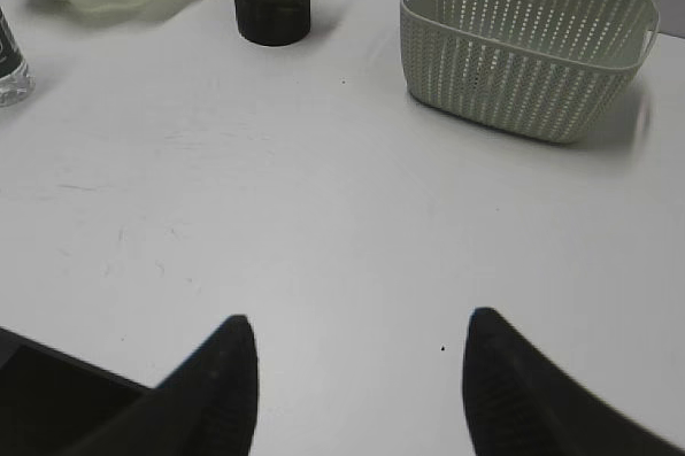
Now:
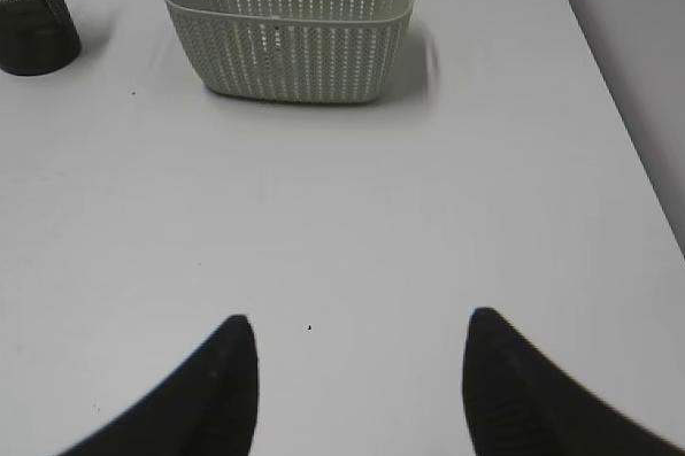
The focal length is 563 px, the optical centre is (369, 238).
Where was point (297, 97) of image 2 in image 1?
[492, 121]
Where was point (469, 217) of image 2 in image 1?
[641, 293]
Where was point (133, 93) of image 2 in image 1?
[343, 82]
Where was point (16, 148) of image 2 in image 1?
[234, 105]
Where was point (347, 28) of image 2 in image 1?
[568, 66]
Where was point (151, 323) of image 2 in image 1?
[301, 294]
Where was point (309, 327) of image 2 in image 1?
[443, 348]
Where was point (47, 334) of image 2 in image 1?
[215, 275]
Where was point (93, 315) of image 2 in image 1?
[256, 271]
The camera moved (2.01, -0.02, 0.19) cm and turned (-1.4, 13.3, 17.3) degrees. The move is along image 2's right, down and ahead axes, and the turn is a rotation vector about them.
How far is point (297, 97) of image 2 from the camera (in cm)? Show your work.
In image 1: (492, 121)
Lens distortion: small
With the camera's turn undone = (492, 121) rotated by (1.4, -13.3, -17.3) degrees = (320, 97)
Disparity in x = 320 - 297 = 23 px
Pixels from centre = 320 - 369 = -49 px
Depth = (focal length · move right - pixels from centre · move ahead) / disparity = (563 · 2.01 - (-49) · 0.19) / 23 = (1131.63 - (-9.31)) / 23 = 1140.94 / 23 = 49.6 cm
